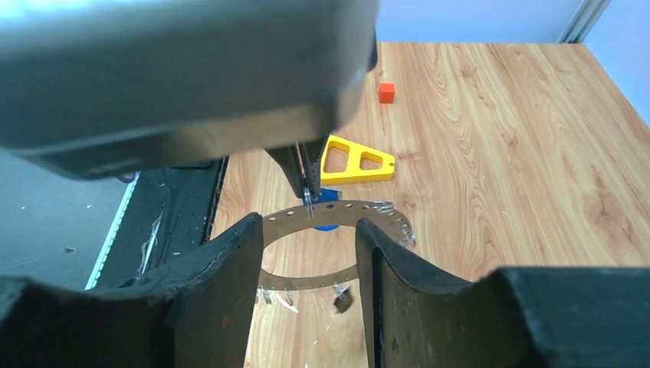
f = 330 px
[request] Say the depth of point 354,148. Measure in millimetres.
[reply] 515 mm
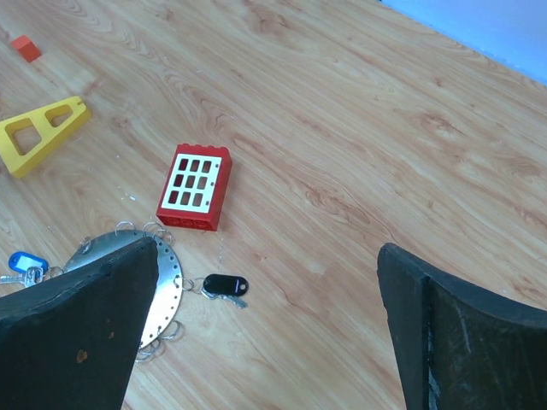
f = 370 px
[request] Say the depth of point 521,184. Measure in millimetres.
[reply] 433 mm
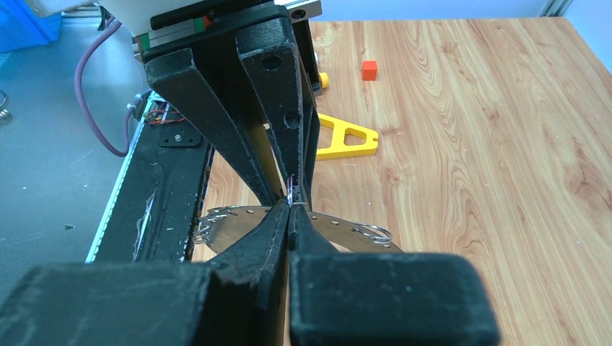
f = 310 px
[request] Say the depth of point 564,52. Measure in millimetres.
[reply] 606 mm
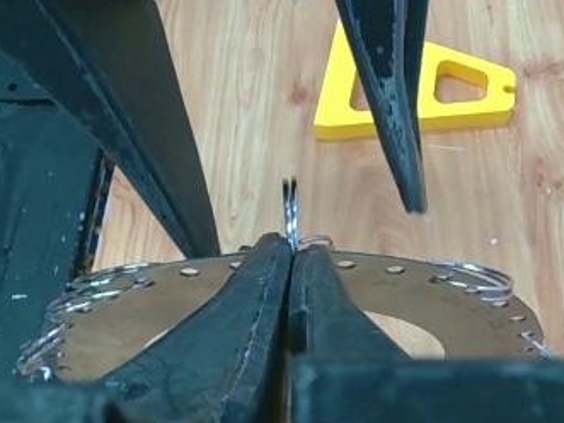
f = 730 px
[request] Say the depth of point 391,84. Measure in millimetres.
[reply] 157 mm
